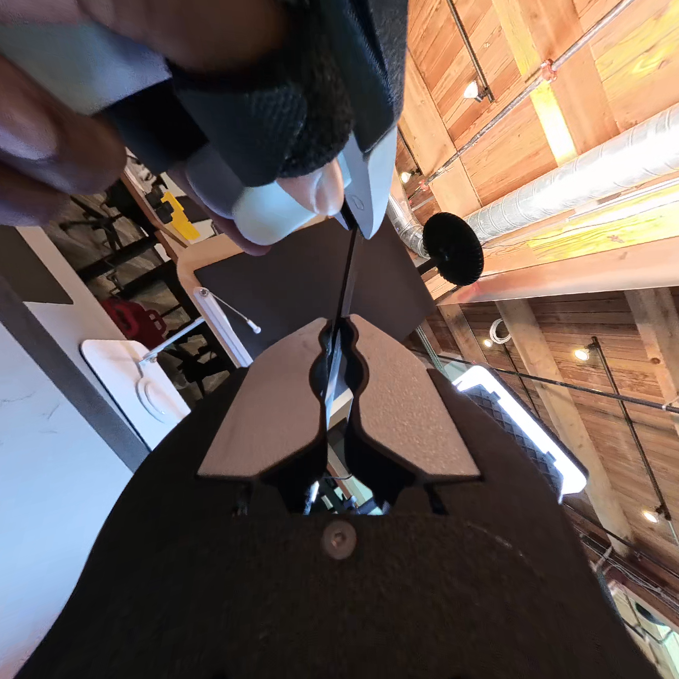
- How much farther from the viewer is the spot at x=39, y=490 than the strip at x=347, y=272 (metres)? Just the number.
= 0.083
- Does the spot at x=558, y=403 fall at a range of less than 2 m from the camera? Return a boolean.
= False
- Find the depth of the spot at x=421, y=187. In metres, please. Just the number.
= 2.931
- Is the spot at x=395, y=404 less than 0.03 m from the camera? Return a boolean.
= False
